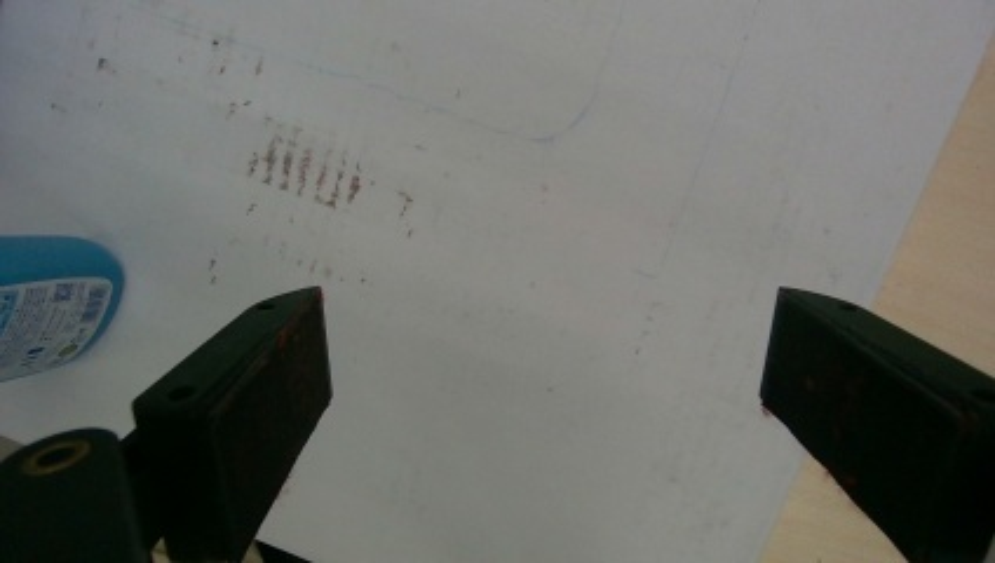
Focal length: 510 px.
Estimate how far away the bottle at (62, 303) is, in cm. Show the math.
Physical size ≈ 7.4 cm
Edge pixels: (62, 238), (62, 362)
Apparent size = 362 - 238 = 124 px
Depth = focal length × physical size / apparent size = 510 × 7.4 / 124 = 30.4 cm
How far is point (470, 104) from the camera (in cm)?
30.3
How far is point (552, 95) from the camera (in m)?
0.30
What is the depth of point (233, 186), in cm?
31.7
